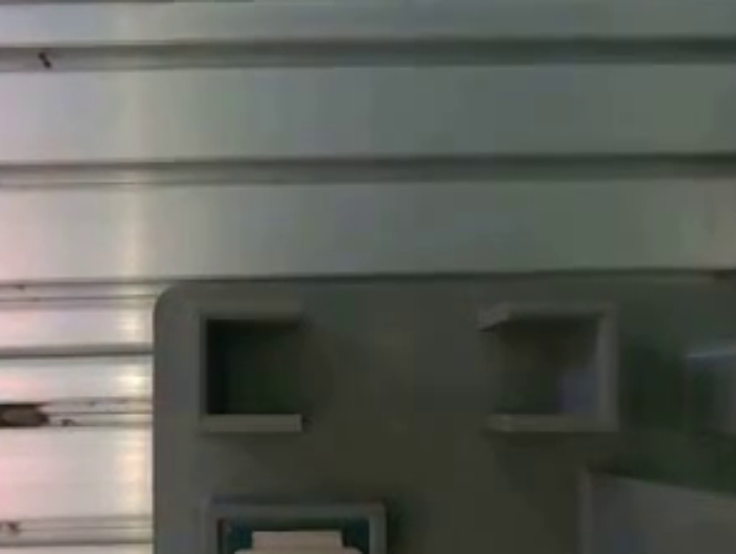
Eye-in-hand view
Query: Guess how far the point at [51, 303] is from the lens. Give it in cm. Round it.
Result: 32 centimetres.
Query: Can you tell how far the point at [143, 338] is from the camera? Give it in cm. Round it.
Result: 33 centimetres.
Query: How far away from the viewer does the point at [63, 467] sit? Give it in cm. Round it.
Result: 32 centimetres.
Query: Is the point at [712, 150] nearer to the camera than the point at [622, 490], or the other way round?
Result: The point at [622, 490].
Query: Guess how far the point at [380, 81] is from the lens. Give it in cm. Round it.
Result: 34 centimetres.
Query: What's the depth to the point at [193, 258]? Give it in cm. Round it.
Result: 33 centimetres.
